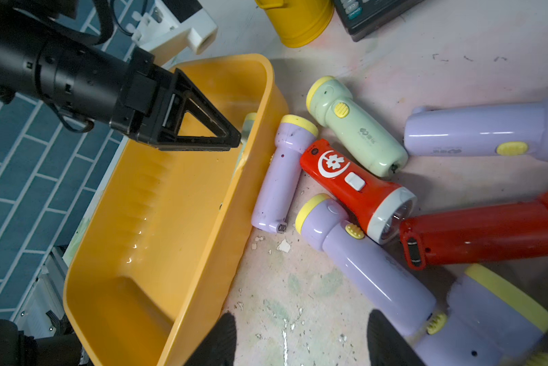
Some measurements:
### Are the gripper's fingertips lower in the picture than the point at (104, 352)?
No.

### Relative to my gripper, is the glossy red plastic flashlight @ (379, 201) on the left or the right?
Should be right.

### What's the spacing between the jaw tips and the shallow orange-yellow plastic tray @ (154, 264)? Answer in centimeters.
About 33.6 cm straight-line.

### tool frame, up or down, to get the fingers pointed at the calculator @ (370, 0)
In the tool frame, the vertical direction toward the calculator @ (370, 0) is up.

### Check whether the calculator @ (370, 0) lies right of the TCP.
Yes

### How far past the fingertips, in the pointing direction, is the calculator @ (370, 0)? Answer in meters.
Roughly 0.283 m ahead of the tips.

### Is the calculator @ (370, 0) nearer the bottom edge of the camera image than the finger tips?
No.

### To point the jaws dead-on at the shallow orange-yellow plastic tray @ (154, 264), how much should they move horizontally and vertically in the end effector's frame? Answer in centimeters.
Move 21.6 cm to the left and 16.3 cm down.

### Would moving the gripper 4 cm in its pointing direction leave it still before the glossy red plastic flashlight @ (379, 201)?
Yes

